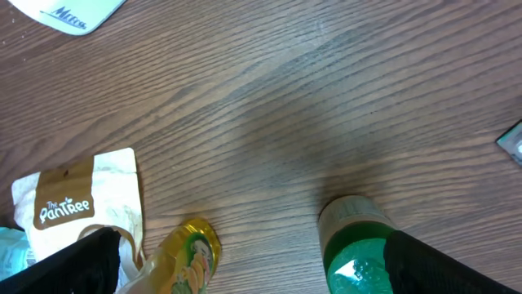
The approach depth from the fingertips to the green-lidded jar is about 7.9 cm.
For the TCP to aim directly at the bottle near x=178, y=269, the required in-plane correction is 6.6 cm left and 10.9 cm down.
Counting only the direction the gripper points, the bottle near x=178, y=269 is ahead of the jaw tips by 8.0 cm.
